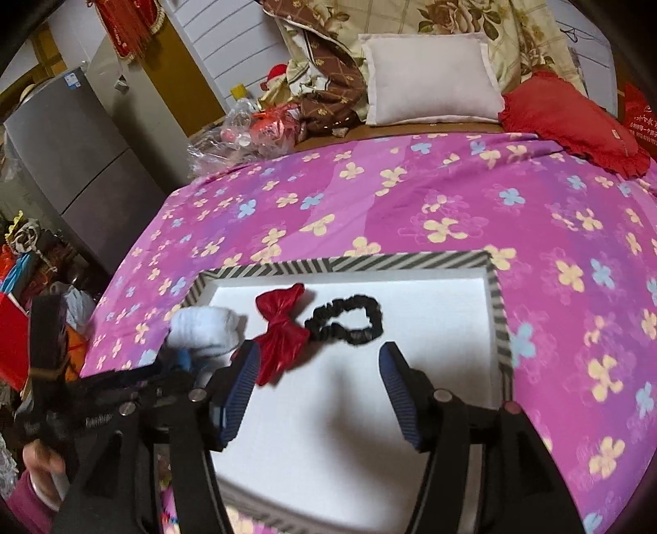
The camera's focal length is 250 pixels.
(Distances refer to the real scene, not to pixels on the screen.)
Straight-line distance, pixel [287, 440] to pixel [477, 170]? 384mm
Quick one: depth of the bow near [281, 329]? 219mm
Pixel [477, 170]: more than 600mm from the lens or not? No
